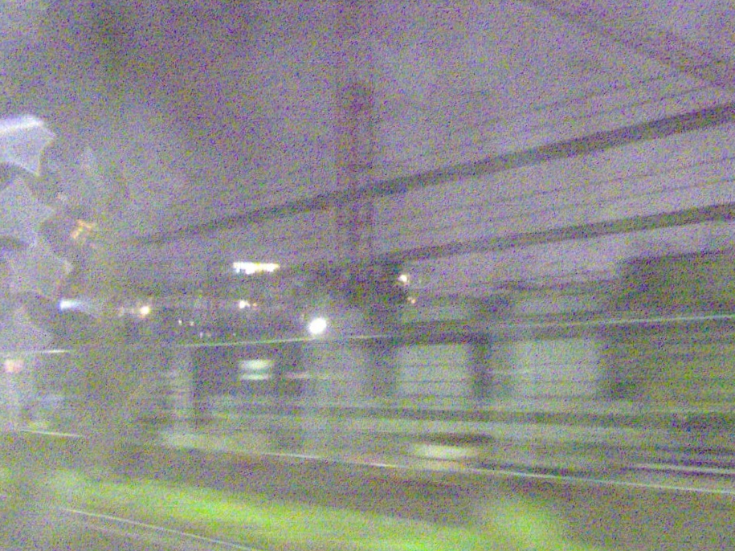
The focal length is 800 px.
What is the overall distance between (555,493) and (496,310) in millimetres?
12290

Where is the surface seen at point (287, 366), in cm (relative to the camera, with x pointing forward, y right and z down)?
(2704, -268, 301)

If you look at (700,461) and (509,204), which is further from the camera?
(509,204)

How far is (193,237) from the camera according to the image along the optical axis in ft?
95.9

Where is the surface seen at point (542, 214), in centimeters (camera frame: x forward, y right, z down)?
(1925, 420, -140)

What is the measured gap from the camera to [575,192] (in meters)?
18.6

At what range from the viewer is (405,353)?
23.3 meters

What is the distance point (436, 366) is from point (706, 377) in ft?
24.9

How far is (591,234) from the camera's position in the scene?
18.5 metres

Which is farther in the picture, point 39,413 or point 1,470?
point 39,413

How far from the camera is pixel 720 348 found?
16.6 metres

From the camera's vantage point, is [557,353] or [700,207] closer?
[700,207]

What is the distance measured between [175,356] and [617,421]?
10492 millimetres

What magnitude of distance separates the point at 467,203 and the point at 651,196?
15.7 ft

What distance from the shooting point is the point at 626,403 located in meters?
18.5

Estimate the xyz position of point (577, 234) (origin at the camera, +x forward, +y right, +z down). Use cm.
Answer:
(1876, 492, -91)

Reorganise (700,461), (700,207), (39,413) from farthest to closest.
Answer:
(39,413), (700,207), (700,461)

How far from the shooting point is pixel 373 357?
80.2ft

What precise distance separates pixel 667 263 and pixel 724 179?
215cm

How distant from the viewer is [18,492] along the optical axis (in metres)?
10.2

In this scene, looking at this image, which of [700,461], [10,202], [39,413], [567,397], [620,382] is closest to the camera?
[700,461]

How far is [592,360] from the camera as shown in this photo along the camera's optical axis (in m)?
19.3

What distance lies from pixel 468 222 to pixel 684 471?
31.7ft
